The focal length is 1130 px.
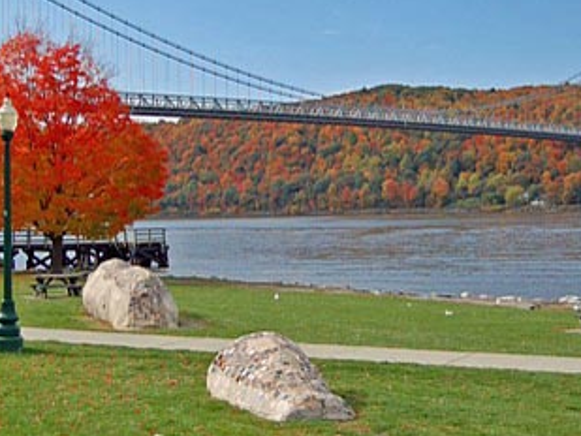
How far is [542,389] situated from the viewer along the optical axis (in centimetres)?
1151

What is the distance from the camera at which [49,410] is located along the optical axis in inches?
398

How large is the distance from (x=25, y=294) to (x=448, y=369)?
12499 mm

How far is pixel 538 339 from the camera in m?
16.7

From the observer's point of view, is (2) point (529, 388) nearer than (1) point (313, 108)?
Yes

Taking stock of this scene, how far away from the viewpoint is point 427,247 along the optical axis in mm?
57542

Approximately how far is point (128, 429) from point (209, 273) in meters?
33.6

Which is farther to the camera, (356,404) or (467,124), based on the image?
(467,124)

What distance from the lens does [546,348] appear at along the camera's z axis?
49.8 ft

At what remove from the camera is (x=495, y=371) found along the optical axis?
41.4ft

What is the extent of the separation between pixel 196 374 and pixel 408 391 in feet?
7.56

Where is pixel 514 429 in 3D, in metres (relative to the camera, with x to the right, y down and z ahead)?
(1.87, 1.77, 9.64)

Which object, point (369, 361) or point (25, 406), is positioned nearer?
point (25, 406)

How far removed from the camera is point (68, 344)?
1438 centimetres

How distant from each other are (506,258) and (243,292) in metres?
23.0

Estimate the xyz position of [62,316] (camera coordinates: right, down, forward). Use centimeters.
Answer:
(-364, 158, 1793)

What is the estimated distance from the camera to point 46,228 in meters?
30.9

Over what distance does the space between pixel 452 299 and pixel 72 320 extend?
12.2 m

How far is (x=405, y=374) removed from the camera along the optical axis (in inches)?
486

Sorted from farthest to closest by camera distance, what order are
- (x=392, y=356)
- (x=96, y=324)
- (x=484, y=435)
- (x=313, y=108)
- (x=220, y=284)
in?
(x=313, y=108), (x=220, y=284), (x=96, y=324), (x=392, y=356), (x=484, y=435)

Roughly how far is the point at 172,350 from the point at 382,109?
66.7 meters

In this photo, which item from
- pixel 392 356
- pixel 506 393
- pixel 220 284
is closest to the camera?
pixel 506 393

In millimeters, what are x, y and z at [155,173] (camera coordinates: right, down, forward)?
(-3902, -1272, 32248)
